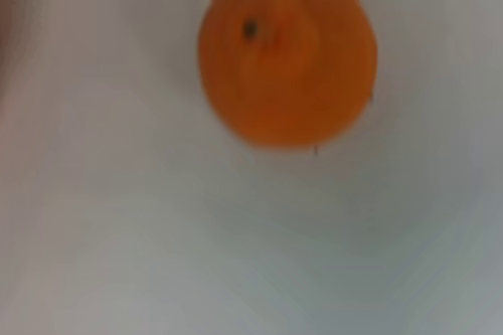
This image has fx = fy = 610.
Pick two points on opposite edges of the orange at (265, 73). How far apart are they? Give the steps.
True size ≈ 8.4 cm
Edge pixels: (199, 73), (376, 73)
Size in pixels = 376 − 199 = 177 px
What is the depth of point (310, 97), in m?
0.270
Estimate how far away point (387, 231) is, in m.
0.329
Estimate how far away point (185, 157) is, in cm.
33.3
